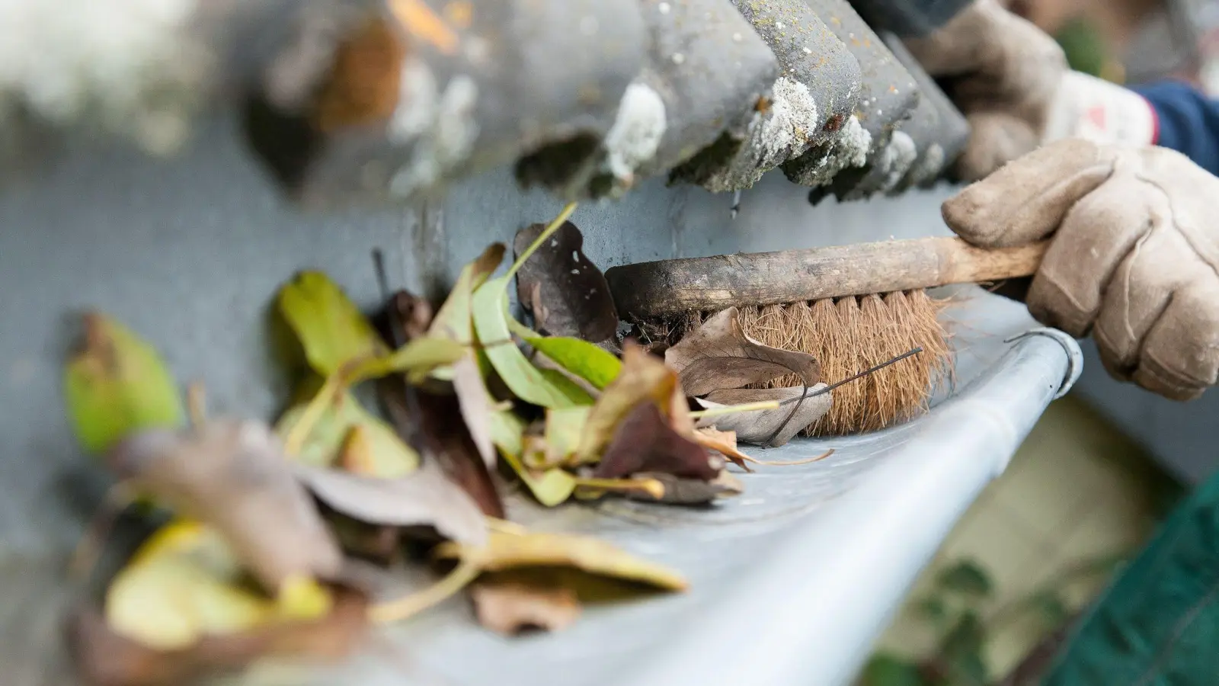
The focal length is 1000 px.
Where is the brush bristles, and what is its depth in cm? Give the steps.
Position in the image: (857, 352)
Edge pixels: (676, 322), (950, 371)
Size in the image = √((950 − 676)² + (371 − 322)²) = 278 px
Physical size ≈ 13.9 cm
Distance = focal length × physical size ÷ size in the image = 1000 × 13.9 ÷ 278 = 50.0 cm
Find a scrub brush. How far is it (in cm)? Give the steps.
Position in the image: (829, 310)
Edge pixels: (613, 296), (1030, 274)
Size in the image = √((1030 − 613)² + (296 − 274)²) = 418 px
Physical size ≈ 20.7 cm
Distance = focal length × physical size ÷ size in the image = 1000 × 20.7 ÷ 418 = 49.5 cm
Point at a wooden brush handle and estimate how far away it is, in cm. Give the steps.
Position in the image: (811, 274)
Edge pixels: (609, 288), (1041, 255)
Size in the image = √((1041 − 609)² + (288 − 255)²) = 433 px
Physical size ≈ 21.1 cm
Distance = focal length × physical size ÷ size in the image = 1000 × 21.1 ÷ 433 = 48.7 cm
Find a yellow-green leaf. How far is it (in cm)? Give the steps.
Position in the image: (562, 554)
Edge pixels: (438, 547), (684, 578)
Size in the image = √((684 − 438)² + (578 − 547)²) = 248 px
Physical size ≈ 6.7 cm
Distance = focal length × physical size ÷ size in the image = 1000 × 6.7 ÷ 248 = 27.0 cm
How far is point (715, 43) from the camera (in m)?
0.328
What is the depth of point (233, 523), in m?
0.238
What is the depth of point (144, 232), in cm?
26.5
